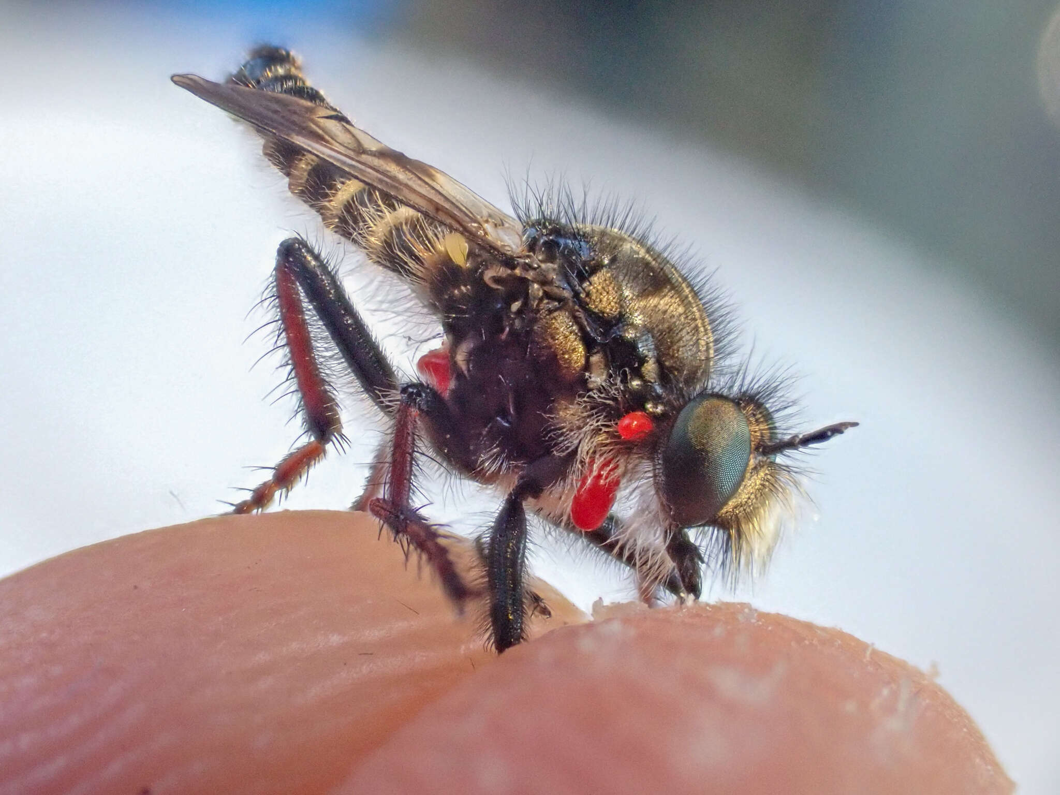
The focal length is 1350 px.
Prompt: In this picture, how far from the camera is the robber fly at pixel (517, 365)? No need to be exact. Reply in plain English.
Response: From the lens, the robber fly at pixel (517, 365) is about 2 centimetres away.

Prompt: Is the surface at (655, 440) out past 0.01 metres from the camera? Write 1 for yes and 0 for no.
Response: 1

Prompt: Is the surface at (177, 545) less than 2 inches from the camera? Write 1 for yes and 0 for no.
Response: 1

